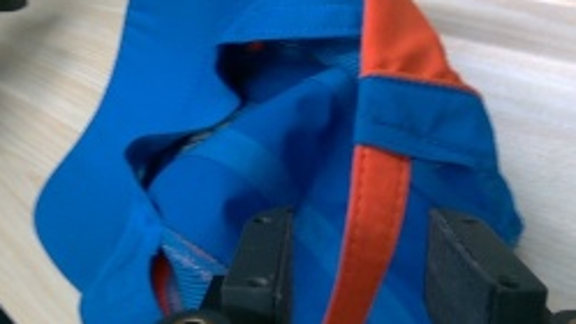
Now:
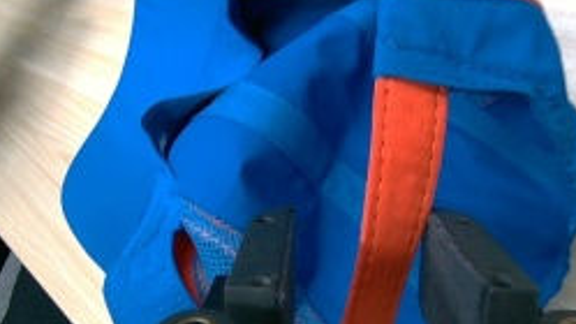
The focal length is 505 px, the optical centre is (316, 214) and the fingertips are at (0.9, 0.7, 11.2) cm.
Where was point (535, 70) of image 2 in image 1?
[476, 148]
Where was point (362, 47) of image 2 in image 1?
[333, 109]
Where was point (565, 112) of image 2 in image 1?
[497, 182]
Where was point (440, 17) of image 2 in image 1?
[407, 101]
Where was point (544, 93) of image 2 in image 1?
[482, 166]
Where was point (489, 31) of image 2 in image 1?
[443, 115]
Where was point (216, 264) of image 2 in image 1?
[192, 288]
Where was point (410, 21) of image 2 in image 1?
[384, 103]
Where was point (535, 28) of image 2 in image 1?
[477, 116]
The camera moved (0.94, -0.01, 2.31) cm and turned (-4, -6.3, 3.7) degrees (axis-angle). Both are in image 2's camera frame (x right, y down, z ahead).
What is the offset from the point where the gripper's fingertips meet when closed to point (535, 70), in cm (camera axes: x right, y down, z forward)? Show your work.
Same point in image 1: (476, 148)
Lens distortion: small
Corrected for the turn = (476, 148) rotated by (4, 6.3, -3.7) degrees = (536, 95)
Shift in y = 95 - 70 = 25 px
Pixels from centre = 95 - 214 = -119 px
Depth = (focal length × move down - pixels from centre × move ahead) / shift = (505 × (-0.01) - (-119) × 2.31) / 25 = (-5.05 - (-274.89)) / 25 = 269.84 / 25 = 10.8 cm
Right of the camera = (x - centre x) × depth / focal length = (535 - 316) × 10.8 / 505 = 4.7 cm
Down from the camera = (y - centre y) × depth / focal length = (70 - 214) × 10.8 / 505 = -3.1 cm
From the fingertips = (right, down, depth) - fingertips = (4.7, -3.1, 10.8) - (0.9, 0.7, 11.2) = (3.8, -3.8, -0.4) cm
Is that point where the fingertips would close? no
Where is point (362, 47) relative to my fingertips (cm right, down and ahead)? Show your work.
Same point in image 1: (333, 109)
Lens distortion: small
Corrected for the turn = (333, 109) rotated by (4, 6.3, -3.7) degrees = (382, 68)
Shift in y = 68 - 47 = 21 px
Pixels from centre = 68 - 214 = -146 px
Depth = (focal length × move down - pixels from centre × move ahead) / shift = (505 × (-0.01) - (-146) × 2.31) / 21 = (-5.05 - (-337.26)) / 21 = 332.21 / 21 = 15.8 cm
Right of the camera = (x - centre x) × depth / focal length = (362 - 316) × 15.8 / 505 = 1.4 cm
Down from the camera = (y - centre y) × depth / focal length = (47 - 214) × 15.8 / 505 = -5.2 cm
From the fingertips = (right, down, depth) - fingertips = (1.4, -5.2, 15.8) - (0.9, 0.7, 11.2) = (0.5, -5.9, 4.6) cm
Is that point where the fingertips would close? no
